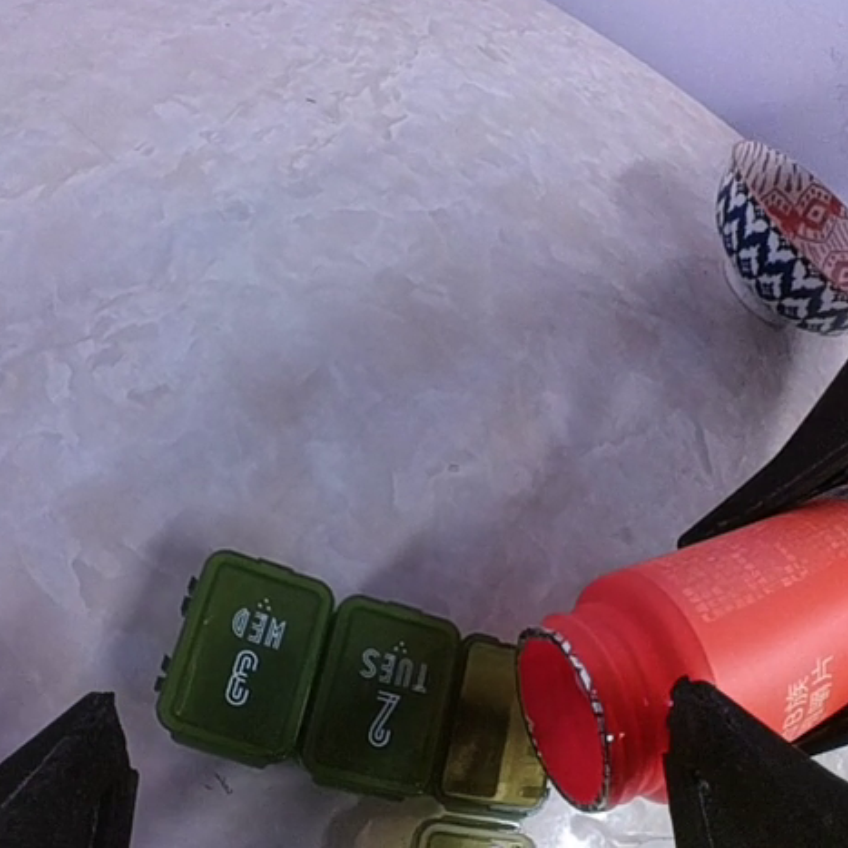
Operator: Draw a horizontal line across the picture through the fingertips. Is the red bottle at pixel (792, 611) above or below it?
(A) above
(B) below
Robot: A
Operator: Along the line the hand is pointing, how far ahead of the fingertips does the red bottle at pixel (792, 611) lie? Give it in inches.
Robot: 0.4 in
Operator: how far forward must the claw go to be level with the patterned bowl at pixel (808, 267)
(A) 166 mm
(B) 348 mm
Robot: A
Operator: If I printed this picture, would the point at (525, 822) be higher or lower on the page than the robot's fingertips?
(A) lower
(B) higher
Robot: A
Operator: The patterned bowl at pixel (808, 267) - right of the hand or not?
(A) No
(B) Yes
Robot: B
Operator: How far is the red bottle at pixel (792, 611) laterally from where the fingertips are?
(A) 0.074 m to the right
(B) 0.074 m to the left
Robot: A
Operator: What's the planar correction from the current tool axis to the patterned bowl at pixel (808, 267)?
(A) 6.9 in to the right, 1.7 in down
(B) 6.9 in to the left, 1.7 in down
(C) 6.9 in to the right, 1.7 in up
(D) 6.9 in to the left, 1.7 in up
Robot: C
